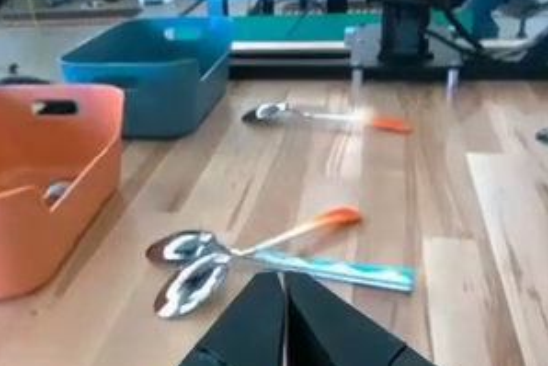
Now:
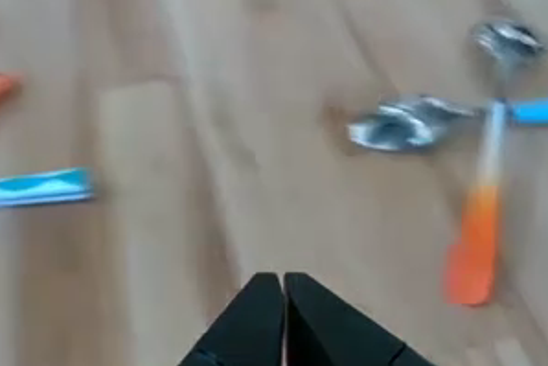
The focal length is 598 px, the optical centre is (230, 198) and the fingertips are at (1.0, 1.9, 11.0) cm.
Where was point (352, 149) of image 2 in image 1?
out of view
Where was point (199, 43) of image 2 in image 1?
[501, 223]
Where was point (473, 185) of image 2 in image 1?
out of view
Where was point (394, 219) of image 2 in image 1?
out of view
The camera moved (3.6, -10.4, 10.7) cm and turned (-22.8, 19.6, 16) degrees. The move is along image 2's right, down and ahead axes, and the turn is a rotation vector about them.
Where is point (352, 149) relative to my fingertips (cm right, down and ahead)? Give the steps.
In image 1: out of view, so can't triangulate
Estimated depth ≈ 26.5 cm
Right of the camera = (x − centre x) × depth ÷ focal length = (352 − 230) × 26.5 ÷ 598 = 5.4 cm
Down from the camera = (y − centre y) × depth ÷ focal length = (149 − 198) × 26.5 ÷ 598 = -2.2 cm
From the fingertips = (right, down, depth) − fingertips = (5.4, -2.2, 26.5) − (1.0, 1.9, 11.0) = (4.4, -4.1, 15.5) cm
Between the fingers? no
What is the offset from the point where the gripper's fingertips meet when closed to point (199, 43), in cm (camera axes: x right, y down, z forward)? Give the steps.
In image 1: (501, 223)
Lens distortion: small
With the camera's turn undone = (501, 223) rotated by (22.8, -19.6, -16) degrees = (255, -64)
Parallax in y = -64 − 43 = -107 px
Pixels from centre = -64 − 198 = -262 px
Depth = (focal length × move down − pixels from centre × move ahead) ÷ parallax = (598 × (-10.4) − (-262) × 10.7) ÷ (-107) = (-6219.2 − (-2803.4)) ÷ (-107) = -3415.8 ÷ (-107) = 31.9 cm
Right of the camera = (x − centre x) × depth ÷ focal length = (199 − 230) × 31.9 ÷ 598 = -1.7 cm
Down from the camera = (y − centre y) × depth ÷ focal length = (43 − 198) × 31.9 ÷ 598 = -8.3 cm
From the fingertips = (right, down, depth) − fingertips = (-1.7, -8.3, 31.9) − (1.0, 1.9, 11.0) = (-2.7, -10.2, 20.9) cm
Between the fingers? no
